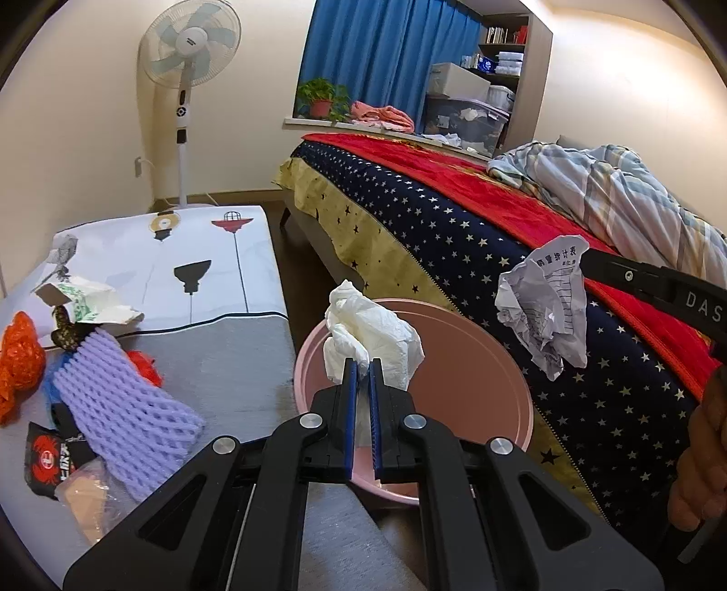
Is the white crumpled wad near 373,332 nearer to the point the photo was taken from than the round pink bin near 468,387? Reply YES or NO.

YES

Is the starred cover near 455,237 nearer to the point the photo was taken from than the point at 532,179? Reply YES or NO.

YES

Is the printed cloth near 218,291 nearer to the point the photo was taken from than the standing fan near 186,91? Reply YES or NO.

YES

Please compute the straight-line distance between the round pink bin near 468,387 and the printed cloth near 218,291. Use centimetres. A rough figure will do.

34 centimetres

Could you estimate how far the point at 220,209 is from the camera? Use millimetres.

474 millimetres

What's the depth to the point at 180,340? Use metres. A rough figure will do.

0.24 metres

